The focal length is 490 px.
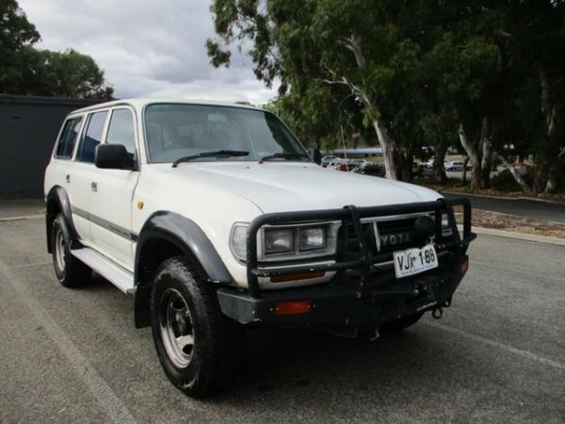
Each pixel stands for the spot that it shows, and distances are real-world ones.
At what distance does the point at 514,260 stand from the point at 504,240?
5.76 feet

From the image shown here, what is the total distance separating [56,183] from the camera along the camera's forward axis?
17.8 ft

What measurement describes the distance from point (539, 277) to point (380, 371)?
11.7 ft

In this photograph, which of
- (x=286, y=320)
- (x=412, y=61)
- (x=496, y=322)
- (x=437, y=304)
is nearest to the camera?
(x=286, y=320)

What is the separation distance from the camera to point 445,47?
45.7 ft

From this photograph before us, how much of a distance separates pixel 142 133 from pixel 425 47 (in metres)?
13.9

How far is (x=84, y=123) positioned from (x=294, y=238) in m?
3.36

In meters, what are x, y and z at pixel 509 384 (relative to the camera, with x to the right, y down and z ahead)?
(1.47, 1.12, 3.16)

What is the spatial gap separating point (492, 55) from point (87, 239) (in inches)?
515

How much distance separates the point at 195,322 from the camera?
275 cm

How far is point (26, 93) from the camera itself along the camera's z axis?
120 ft

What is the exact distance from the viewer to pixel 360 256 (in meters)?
2.68

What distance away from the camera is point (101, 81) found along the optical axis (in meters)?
51.3

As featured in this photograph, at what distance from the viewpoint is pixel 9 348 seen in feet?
12.3

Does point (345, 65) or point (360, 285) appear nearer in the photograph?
point (360, 285)

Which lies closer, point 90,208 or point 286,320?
point 286,320

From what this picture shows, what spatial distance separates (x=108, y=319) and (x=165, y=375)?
1.35 m

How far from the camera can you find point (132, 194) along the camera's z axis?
3648 mm

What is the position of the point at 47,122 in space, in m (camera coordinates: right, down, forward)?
(-7.85, -2.97, 16.34)

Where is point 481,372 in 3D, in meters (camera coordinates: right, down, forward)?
(1.36, 1.09, 3.33)

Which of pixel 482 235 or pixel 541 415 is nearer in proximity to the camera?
pixel 541 415

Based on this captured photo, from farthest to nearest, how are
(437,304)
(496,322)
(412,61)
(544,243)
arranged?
(412,61) → (544,243) → (496,322) → (437,304)

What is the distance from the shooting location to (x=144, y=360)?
3525 mm
